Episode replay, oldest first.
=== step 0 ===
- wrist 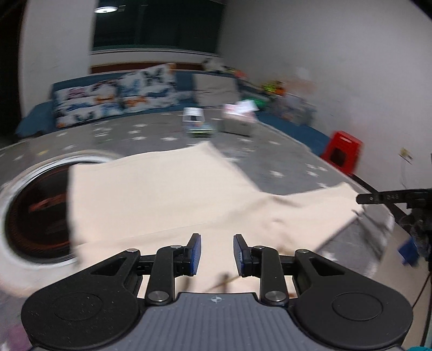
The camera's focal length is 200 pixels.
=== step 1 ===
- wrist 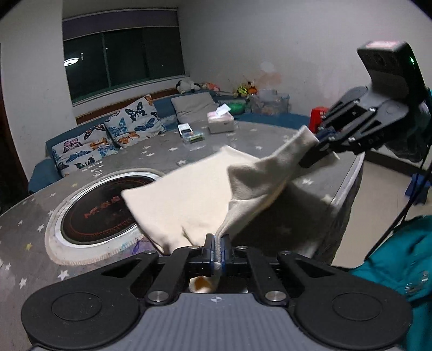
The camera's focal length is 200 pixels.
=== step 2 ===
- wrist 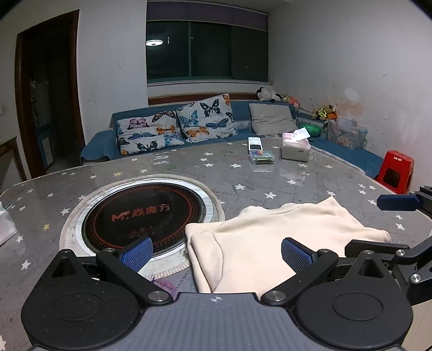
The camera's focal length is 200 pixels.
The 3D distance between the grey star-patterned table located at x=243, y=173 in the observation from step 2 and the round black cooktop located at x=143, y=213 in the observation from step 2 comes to 251 mm.
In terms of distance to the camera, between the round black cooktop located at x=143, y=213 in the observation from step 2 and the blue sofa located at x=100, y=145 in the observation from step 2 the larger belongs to the blue sofa.
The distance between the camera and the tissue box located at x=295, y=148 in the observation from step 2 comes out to 539 mm.
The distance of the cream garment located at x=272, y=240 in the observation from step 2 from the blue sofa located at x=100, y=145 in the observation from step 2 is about 1433 mm.
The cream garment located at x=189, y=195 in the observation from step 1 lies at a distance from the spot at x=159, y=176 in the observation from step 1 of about 137 mm.
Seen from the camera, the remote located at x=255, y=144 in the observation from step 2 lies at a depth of 645 mm.
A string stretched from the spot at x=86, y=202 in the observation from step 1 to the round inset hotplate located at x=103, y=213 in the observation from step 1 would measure 85 mm.
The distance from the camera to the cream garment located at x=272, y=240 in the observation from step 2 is 248 mm.
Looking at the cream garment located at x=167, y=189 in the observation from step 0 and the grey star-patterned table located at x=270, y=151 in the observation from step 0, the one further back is the grey star-patterned table.
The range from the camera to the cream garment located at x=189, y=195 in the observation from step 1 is 336 mm.
